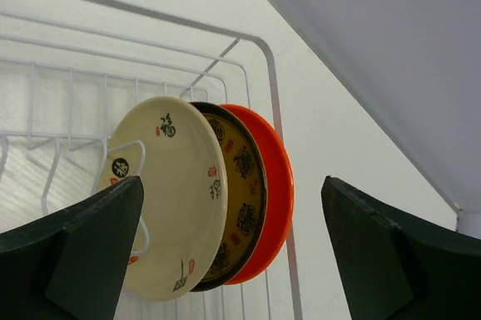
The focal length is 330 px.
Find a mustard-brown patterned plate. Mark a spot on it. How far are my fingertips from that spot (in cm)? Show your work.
Where the fingertips would meet: pixel (230, 184), depth ≈ 14.9 cm
Mustard-brown patterned plate: pixel (245, 189), depth ≈ 24.5 cm
Ahead = object depth - fingertip depth = 24.5 - 14.9 = 9.6 cm
Right of the fingertips ≈ 1.2 cm
Down from the fingertips ≈ 1.8 cm
Straight-line distance = √(ahead² + right² + down²) = √(9.6² + 1.2² + 1.8²) = 9.8 cm
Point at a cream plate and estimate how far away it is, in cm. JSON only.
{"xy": [175, 198], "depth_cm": 24.4}
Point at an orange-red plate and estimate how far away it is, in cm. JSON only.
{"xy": [276, 181], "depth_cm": 23.9}
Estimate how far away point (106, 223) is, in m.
0.109
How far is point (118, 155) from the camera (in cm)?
27.8
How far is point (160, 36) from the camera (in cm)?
37.0
